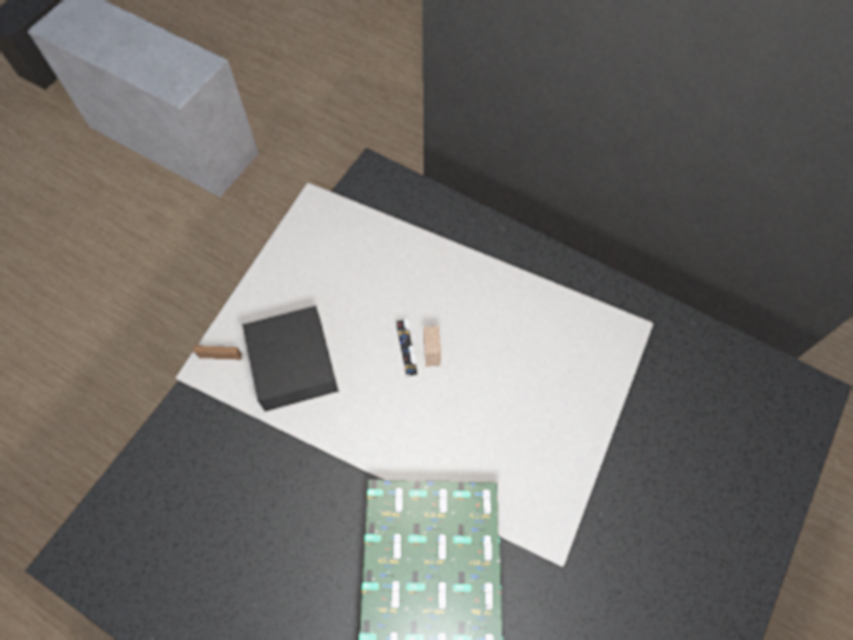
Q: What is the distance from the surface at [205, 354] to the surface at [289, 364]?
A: 5.5 in.
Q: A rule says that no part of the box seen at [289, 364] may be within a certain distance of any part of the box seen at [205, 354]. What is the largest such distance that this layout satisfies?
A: 0.6 in.
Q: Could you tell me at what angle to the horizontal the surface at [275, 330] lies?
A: 0 deg.
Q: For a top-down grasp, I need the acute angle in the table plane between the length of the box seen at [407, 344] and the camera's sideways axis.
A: 79 deg.
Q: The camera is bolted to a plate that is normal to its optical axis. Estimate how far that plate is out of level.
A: 25 deg.
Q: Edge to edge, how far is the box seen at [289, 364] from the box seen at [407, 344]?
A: 3.9 in.
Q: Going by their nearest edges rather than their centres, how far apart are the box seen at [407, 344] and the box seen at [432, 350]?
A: 0.5 in.
